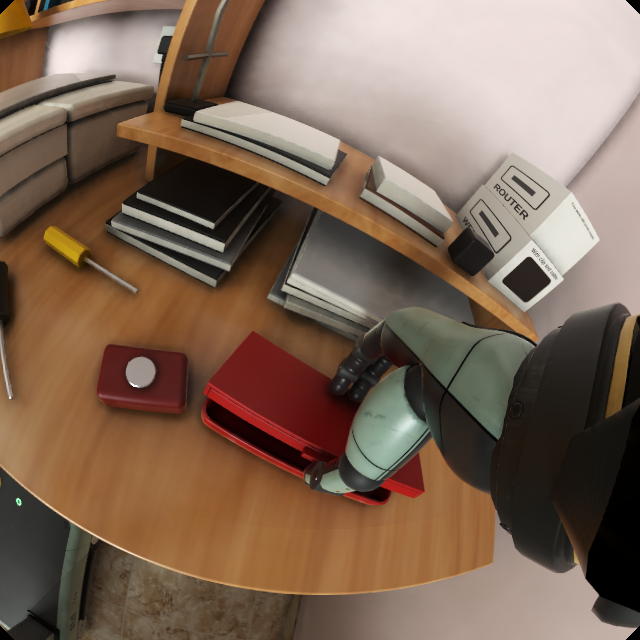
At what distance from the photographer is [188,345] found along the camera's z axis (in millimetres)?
212

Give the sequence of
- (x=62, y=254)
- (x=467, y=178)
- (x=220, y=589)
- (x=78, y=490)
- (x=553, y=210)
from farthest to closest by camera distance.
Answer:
(x=220, y=589) > (x=467, y=178) > (x=553, y=210) > (x=62, y=254) > (x=78, y=490)

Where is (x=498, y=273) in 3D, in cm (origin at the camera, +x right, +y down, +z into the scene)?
(22.7, -5.9, 28.4)

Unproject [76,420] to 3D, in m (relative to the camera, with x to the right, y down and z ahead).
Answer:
(-0.184, 0.076, 0.131)

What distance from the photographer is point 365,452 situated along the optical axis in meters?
0.09

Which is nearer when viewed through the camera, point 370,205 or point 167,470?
point 167,470

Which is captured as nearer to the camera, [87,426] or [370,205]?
[87,426]

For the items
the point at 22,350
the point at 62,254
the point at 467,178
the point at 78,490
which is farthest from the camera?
the point at 467,178

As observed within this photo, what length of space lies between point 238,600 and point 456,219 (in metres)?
1.22

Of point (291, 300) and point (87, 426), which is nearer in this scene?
point (87, 426)

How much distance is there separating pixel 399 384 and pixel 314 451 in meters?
0.09

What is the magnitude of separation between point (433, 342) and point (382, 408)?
0.03m

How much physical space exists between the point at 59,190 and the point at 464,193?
66.6 centimetres

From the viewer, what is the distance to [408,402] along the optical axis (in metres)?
0.08

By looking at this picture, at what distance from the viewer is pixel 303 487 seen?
0.18m

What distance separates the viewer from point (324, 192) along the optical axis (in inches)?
8.74

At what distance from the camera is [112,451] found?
13.6 cm

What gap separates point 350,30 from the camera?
23.6 cm

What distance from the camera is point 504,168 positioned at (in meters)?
0.31

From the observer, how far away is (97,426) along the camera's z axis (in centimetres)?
13.9

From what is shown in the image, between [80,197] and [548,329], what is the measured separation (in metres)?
0.73

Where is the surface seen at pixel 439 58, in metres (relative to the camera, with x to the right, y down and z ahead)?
(0.189, -0.413, 0.244)

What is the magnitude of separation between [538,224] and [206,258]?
37.9 cm
